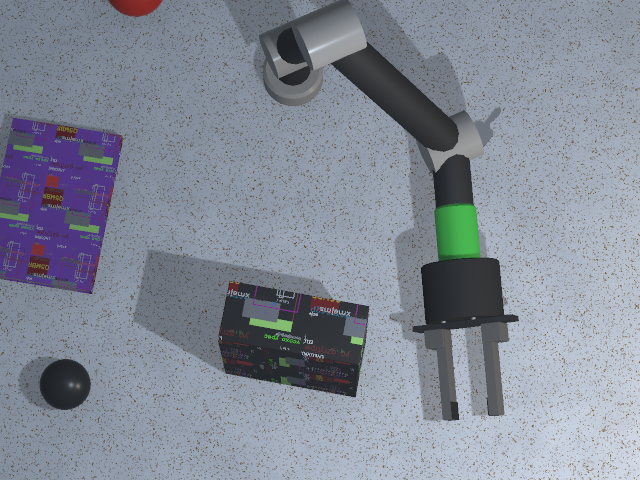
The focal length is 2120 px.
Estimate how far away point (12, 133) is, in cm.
244.2
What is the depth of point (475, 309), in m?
2.226
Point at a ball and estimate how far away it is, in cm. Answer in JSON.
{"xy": [65, 384], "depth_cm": 232.8}
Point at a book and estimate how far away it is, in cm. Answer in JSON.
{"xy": [55, 203], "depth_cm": 242.1}
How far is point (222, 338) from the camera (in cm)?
220.5
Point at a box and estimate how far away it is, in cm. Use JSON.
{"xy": [293, 338], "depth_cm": 220.5}
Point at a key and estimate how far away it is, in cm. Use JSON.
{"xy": [485, 126], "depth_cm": 245.8}
